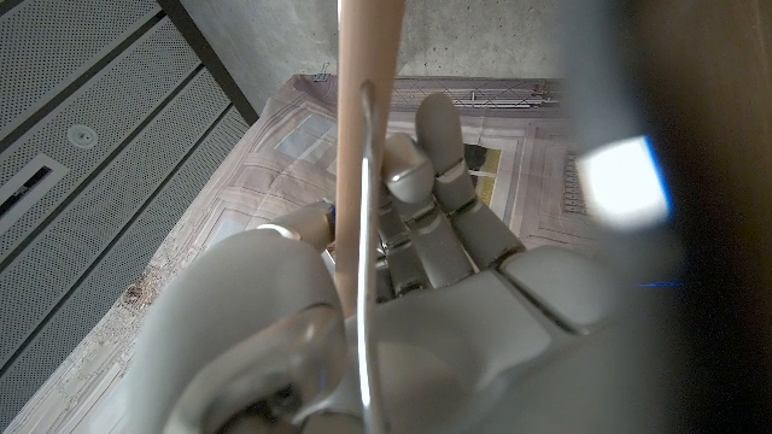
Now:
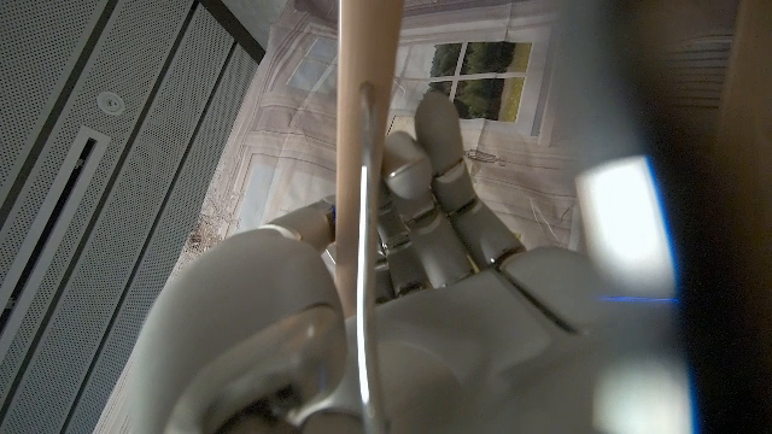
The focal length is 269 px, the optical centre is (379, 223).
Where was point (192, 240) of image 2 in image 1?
[130, 294]
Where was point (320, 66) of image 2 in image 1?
[309, 138]
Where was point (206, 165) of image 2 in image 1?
[171, 212]
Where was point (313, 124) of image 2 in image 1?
[294, 189]
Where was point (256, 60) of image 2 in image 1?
[246, 126]
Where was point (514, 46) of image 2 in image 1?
[486, 150]
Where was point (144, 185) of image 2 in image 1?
[92, 223]
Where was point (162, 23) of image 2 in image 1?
[162, 76]
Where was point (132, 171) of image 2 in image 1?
[82, 207]
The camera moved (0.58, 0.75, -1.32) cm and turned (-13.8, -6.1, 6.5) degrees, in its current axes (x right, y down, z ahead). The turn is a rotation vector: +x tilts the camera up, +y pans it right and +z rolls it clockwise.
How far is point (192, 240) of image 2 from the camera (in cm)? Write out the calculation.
Same point in image 1: (130, 294)
Lens distortion: small
With the camera's turn undone = (130, 294) rotated by (13.8, 6.1, -6.5) degrees = (192, 247)
Disparity in y = 247 - 240 = 7 px, too small to triangulate
Depth ≈ 64.3 cm
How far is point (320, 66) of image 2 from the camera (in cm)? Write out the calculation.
Same point in image 1: (309, 138)
Lens distortion: small, but non-square pixels can throw off triangulation
Depth ≈ 63.6 cm
